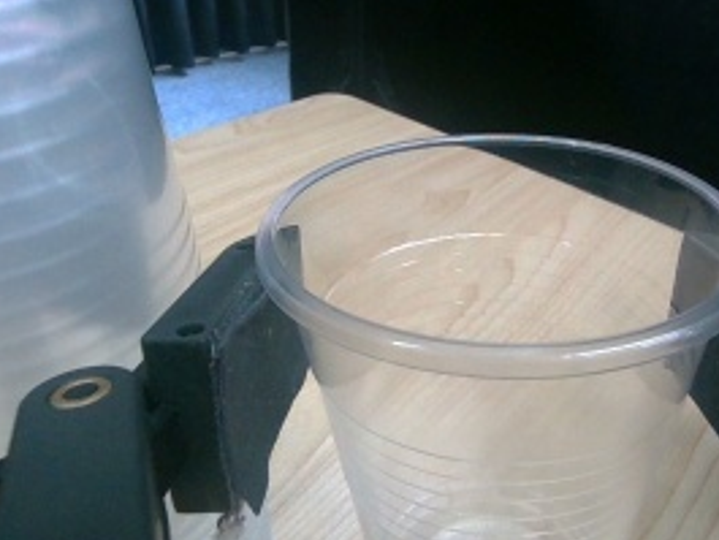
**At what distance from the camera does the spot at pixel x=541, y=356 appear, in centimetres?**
6.1

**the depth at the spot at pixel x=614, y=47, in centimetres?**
106.4

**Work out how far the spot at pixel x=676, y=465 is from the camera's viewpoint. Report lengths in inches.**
8.4

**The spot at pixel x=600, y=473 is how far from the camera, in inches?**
2.9

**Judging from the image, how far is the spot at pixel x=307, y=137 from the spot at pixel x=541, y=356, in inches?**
15.8

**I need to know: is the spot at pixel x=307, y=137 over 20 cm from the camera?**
yes

